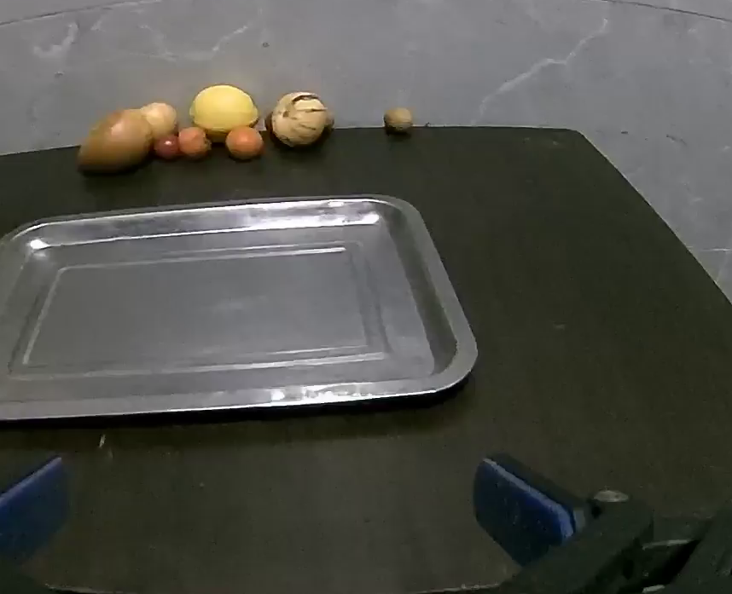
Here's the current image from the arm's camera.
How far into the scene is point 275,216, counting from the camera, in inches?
Roughly 18.0 inches
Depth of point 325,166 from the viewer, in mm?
Roughly 545 millimeters
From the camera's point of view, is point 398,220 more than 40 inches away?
Nope
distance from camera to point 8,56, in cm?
Roughly 52.5 centimeters
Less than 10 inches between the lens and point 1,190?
Nope
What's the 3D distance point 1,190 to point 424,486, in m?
Roughly 0.464 meters
